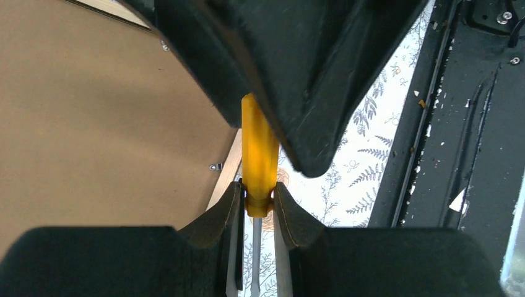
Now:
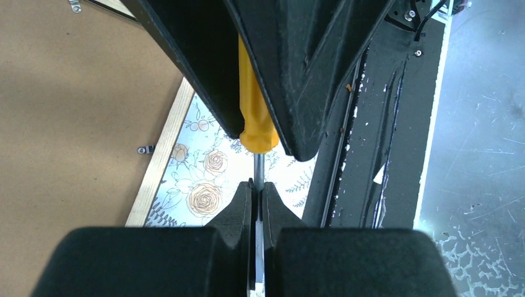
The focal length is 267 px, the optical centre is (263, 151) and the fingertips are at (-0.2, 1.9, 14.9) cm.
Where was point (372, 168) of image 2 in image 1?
[448, 193]
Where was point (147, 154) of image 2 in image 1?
[217, 171]
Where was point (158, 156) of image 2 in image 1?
[225, 173]
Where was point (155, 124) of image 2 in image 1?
[224, 144]
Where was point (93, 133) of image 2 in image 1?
[174, 152]
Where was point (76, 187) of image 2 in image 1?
[161, 197]
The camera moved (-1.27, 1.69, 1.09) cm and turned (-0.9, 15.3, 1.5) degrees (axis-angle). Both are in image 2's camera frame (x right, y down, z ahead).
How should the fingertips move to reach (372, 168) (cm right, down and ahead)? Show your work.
Same point in image 1: (448, 193)
Lens distortion: small, but the parallax is too slight for a reliable depth
Depth: about 34.4 cm
Right of the camera = (x - centre x) * depth / focal length = (372 - 263) * 34.4 / 267 = 14.0 cm
Down from the camera = (y - centre y) * depth / focal length = (168 - 151) * 34.4 / 267 = 2.2 cm
Offset = (right, down, depth) - fingertips = (14.0, 2.2, 34.4) - (-0.2, 1.9, 14.9) = (14.2, 0.3, 19.5) cm
Would closing now pinch that exact spot? no
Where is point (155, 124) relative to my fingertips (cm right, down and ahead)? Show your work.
Same point in image 1: (224, 144)
Lens distortion: small
Without the rotation = (224, 144) rotated by (0.9, -15.3, -1.5) degrees = (146, 141)
Parallax in y = 141 - 124 = 17 px
Pixels from centre = 141 - 151 = -10 px
Depth = (focal length * move down - pixels from centre * move ahead) / parallax = (267 * 1.69 - (-10) * 1.09) / 17 = (451.23 - (-10.9)) / 17 = 462.13 / 17 = 27.2 cm
Right of the camera = (x - centre x) * depth / focal length = (155 - 263) * 27.2 / 267 = -11.0 cm
Down from the camera = (y - centre y) * depth / focal length = (124 - 151) * 27.2 / 267 = -2.8 cm
Offset = (right, down, depth) - fingertips = (-11.0, -2.8, 27.2) - (-0.2, 1.9, 14.9) = (-10.8, -4.7, 12.3) cm
Would closing now pinch that exact spot? no
